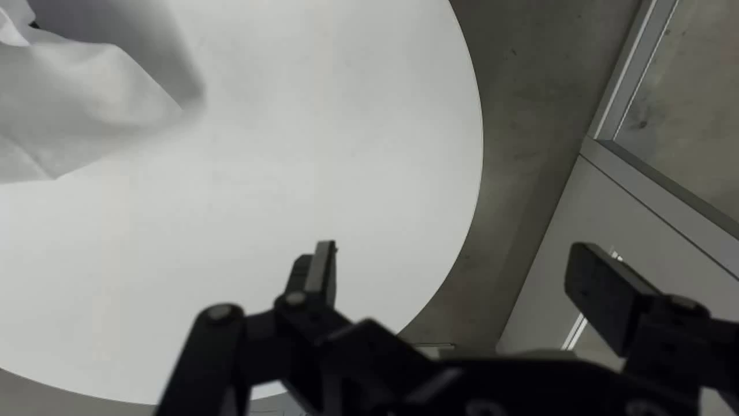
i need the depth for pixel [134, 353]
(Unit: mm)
732 mm
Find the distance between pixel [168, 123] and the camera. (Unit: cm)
45.5 cm
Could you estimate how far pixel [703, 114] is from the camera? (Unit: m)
1.437 m
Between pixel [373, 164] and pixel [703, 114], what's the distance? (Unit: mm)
1442 mm
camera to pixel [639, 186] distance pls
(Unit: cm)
117.3 cm
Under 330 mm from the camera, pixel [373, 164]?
no
